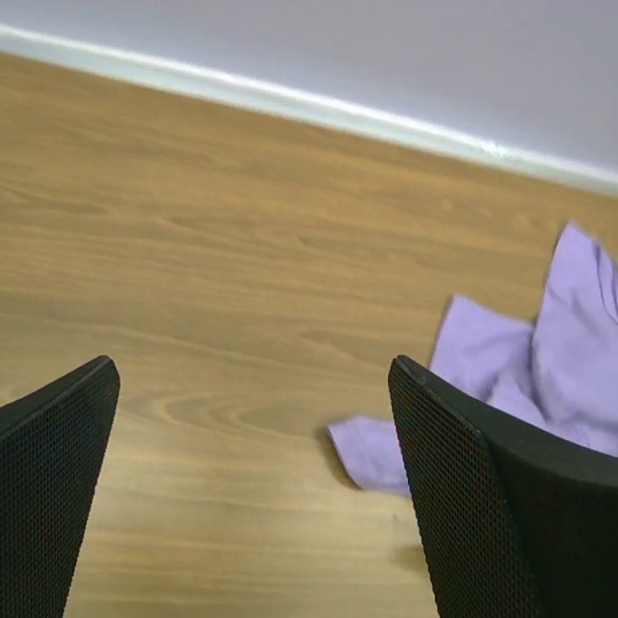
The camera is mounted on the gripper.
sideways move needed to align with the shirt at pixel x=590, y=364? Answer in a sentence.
In the left-right direction, the shirt at pixel x=590, y=364 is displaced from the claw by 282 mm to the right.

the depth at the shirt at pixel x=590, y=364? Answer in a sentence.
The z-distance from the camera to the shirt at pixel x=590, y=364 is 449 mm.

